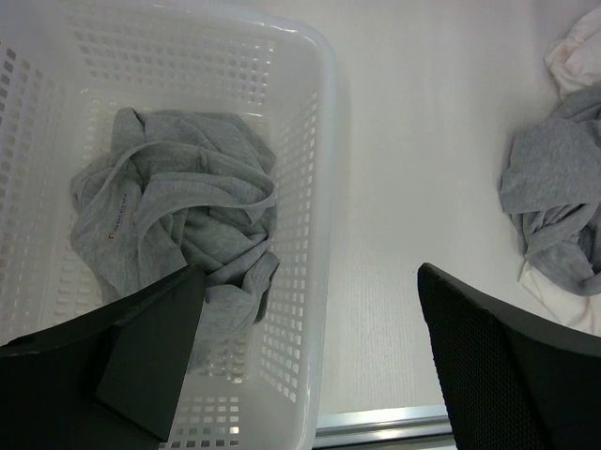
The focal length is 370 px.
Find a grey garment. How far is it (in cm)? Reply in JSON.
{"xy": [180, 194], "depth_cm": 26.9}
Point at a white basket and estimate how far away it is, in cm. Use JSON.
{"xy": [80, 60], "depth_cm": 31.7}
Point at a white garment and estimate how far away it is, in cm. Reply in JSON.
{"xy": [573, 58], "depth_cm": 43.9}
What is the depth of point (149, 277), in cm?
26.5
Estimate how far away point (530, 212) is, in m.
0.410
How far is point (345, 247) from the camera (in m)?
0.386
